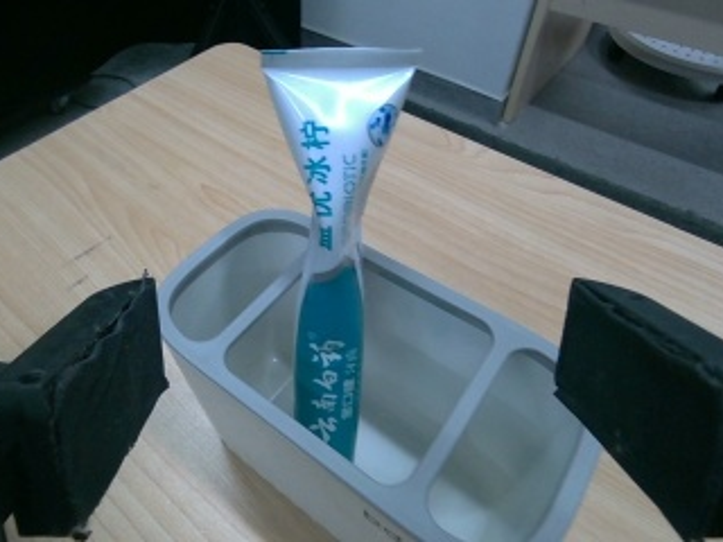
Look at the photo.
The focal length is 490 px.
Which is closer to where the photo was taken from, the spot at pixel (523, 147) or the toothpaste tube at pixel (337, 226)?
the toothpaste tube at pixel (337, 226)
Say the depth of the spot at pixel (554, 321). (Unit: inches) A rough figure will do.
approximately 12 in
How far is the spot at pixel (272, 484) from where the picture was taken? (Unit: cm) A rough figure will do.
approximately 24 cm
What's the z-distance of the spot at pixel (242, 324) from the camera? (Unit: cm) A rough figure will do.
approximately 17 cm
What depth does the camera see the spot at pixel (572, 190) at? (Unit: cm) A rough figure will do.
approximately 39 cm
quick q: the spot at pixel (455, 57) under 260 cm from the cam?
yes
